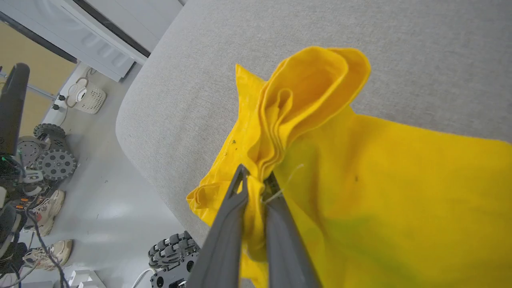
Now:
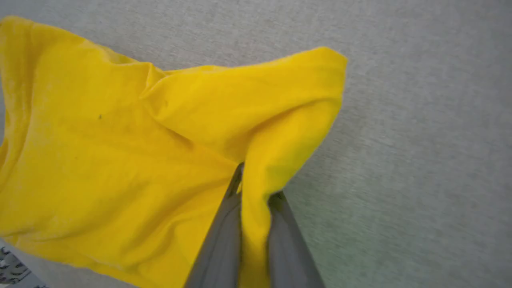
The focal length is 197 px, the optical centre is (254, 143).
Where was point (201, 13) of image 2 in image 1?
[448, 68]
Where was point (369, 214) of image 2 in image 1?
out of view
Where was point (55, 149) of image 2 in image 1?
[337, 192]
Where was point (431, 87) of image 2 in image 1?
out of view
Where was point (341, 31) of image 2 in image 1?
out of view
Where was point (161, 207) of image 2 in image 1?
[468, 271]
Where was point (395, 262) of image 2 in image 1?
out of view
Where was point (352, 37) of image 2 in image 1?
out of view
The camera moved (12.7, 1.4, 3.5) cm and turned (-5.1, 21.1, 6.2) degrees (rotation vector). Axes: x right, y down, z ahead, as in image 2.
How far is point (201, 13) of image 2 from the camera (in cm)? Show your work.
Same point in image 1: (448, 68)
Lens distortion: too large to triangulate
Depth ≈ 15.5 cm
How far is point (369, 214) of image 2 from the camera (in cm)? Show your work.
Same point in image 1: out of view, so can't triangulate
Depth ≈ 11.0 cm
